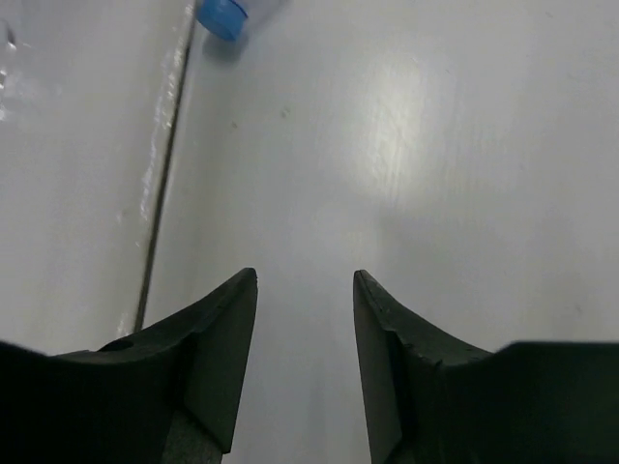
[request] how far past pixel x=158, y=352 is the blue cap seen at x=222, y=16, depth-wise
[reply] 19.6 cm.
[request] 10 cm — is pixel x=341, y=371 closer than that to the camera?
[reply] No.
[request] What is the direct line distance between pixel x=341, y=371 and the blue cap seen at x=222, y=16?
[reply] 26.5 cm.
